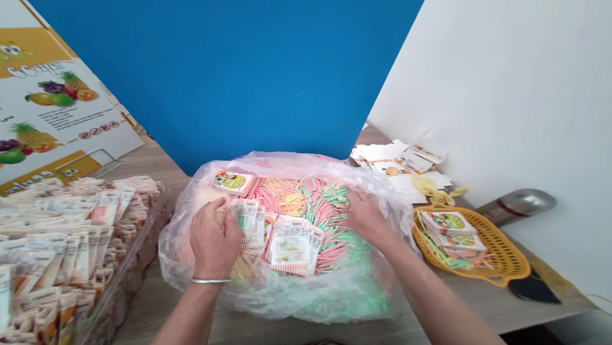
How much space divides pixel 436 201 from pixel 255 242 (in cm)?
58.2

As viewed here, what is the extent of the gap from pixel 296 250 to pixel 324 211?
0.392ft

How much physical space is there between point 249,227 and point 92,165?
0.777 meters

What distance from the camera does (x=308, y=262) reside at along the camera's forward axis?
1.112 feet

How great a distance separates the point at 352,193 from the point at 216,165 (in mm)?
320

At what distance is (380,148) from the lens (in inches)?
30.54

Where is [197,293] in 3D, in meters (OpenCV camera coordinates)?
(-0.145, 0.212, 0.253)

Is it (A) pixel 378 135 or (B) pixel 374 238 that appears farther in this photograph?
(A) pixel 378 135

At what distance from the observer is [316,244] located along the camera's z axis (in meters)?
0.369

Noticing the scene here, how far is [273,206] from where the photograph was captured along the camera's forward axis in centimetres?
41.2

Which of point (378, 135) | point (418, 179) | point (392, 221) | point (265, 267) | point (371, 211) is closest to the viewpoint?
point (265, 267)

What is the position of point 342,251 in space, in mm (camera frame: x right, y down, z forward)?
(67, 197, 379)

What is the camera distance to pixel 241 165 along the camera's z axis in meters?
0.418

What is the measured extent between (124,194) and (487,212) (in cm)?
85.5

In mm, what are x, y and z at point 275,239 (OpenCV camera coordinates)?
(-57, 164, 355)

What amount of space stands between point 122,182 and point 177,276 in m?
0.327

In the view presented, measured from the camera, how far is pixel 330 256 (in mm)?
370

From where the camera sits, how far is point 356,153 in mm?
753

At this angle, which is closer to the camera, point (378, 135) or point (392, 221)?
point (392, 221)

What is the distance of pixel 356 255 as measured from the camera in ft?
1.255

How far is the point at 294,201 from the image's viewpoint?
436mm

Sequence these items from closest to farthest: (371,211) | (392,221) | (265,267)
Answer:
1. (265,267)
2. (371,211)
3. (392,221)

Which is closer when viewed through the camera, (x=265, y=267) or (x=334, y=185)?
(x=265, y=267)
